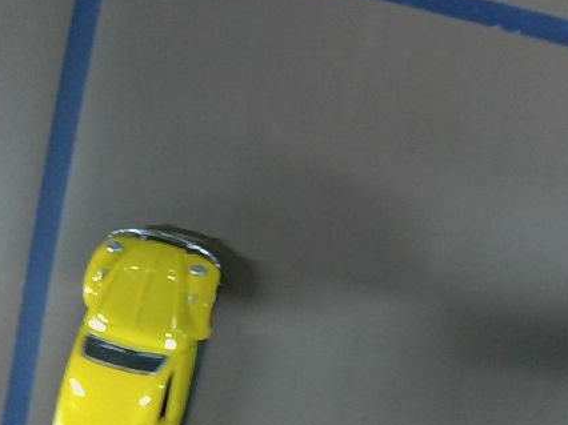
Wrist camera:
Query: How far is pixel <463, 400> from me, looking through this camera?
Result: ~24 centimeters
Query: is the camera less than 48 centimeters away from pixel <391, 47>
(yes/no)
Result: yes
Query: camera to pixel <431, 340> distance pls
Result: ~24 centimeters
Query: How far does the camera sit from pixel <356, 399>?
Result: ~24 centimeters
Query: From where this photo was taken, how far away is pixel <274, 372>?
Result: ~25 centimeters
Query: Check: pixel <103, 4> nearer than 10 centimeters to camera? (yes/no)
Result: no
